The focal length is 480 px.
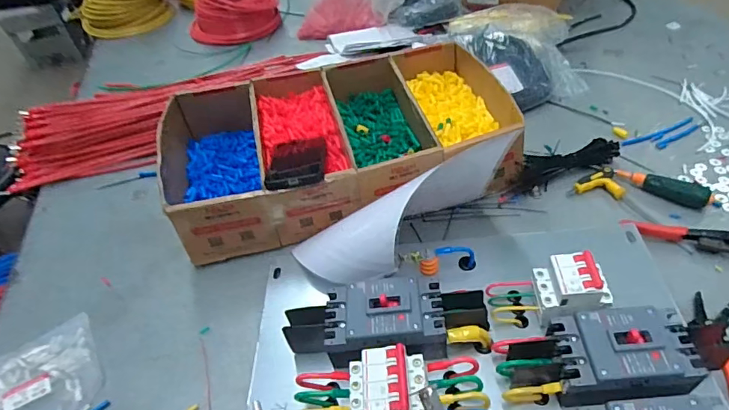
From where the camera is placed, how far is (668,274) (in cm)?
58.9

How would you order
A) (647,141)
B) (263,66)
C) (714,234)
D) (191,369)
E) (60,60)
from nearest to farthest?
(191,369) → (714,234) → (647,141) → (263,66) → (60,60)

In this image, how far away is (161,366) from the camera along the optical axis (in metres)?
0.589

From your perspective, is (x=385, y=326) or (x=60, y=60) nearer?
(x=385, y=326)

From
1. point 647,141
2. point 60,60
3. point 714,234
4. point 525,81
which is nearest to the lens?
point 714,234

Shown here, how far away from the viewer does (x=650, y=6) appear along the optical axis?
119.6 cm

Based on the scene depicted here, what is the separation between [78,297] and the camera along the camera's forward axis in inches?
27.09

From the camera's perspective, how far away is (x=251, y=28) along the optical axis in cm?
133.9

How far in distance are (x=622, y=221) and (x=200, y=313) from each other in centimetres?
58.8

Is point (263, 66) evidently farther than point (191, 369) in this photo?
Yes

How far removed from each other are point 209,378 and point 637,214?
24.86 inches

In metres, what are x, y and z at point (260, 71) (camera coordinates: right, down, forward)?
(-0.224, -0.292, 1.070)

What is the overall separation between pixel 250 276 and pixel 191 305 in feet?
0.278

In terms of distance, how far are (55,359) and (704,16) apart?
1475 mm

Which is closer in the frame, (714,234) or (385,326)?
(385,326)

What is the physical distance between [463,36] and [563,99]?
0.784 feet

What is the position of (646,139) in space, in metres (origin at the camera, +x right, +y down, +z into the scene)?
(0.499, -0.116, 0.818)

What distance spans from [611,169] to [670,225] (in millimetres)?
130

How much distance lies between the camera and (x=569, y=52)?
1.077 metres

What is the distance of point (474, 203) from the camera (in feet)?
2.434

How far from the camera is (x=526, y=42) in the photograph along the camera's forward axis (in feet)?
3.125

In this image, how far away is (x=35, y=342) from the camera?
0.624 meters

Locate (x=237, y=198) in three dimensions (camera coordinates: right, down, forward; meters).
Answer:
(-0.163, -0.008, 0.631)
